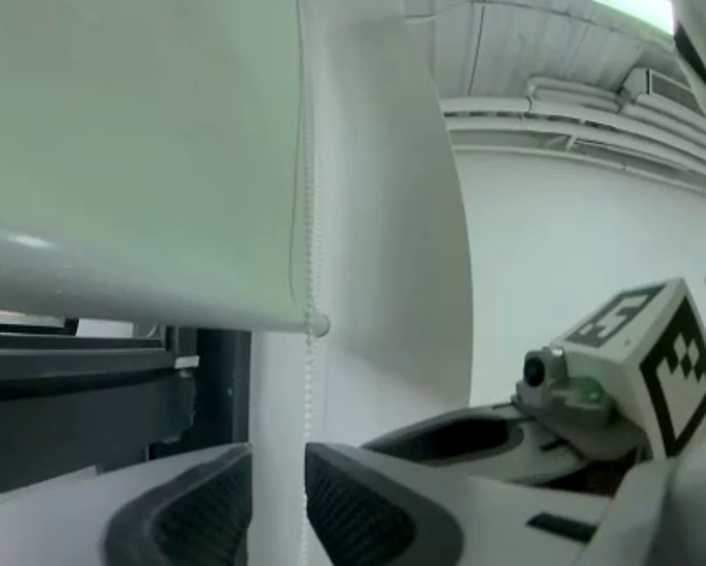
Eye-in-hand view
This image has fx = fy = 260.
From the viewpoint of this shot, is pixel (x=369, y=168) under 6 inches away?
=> No.
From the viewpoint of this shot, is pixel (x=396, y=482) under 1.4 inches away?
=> No.
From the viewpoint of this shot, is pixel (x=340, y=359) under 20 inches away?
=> Yes.
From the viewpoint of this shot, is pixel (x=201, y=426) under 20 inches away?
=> Yes.
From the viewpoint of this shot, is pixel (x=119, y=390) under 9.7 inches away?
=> Yes.
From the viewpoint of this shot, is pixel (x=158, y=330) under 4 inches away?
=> No.
